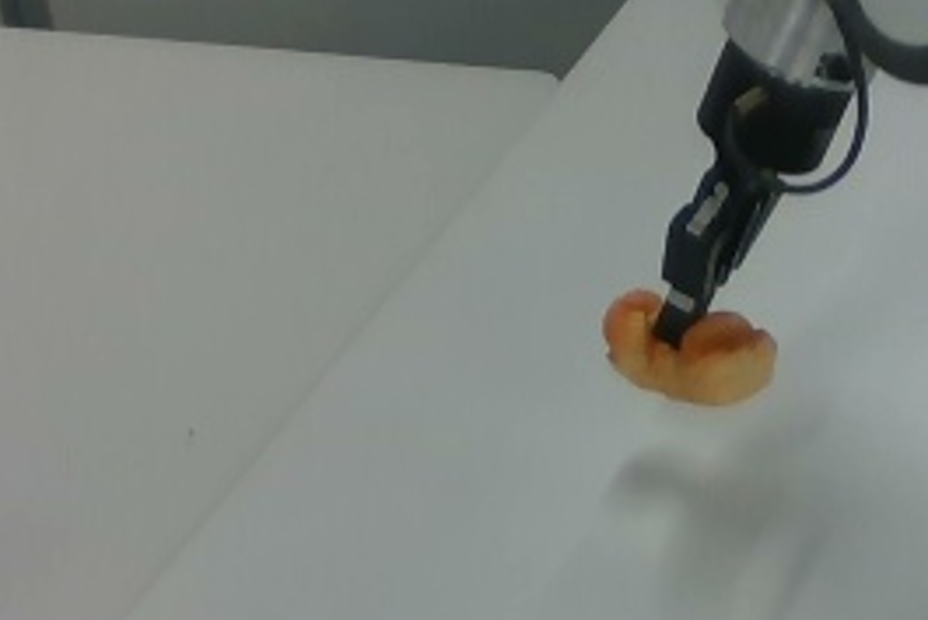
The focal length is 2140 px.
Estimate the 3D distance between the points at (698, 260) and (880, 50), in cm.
19.7
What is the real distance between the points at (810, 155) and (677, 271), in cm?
9.9
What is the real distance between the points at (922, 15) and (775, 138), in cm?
17.8
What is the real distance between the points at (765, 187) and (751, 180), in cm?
3.8
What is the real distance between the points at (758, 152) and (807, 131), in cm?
2.8
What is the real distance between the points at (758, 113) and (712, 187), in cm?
4.9
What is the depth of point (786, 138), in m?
1.15
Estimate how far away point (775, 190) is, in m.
1.20
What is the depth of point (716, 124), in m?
1.16
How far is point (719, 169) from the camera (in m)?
1.16
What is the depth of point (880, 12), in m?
0.99
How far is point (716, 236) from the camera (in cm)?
115.6
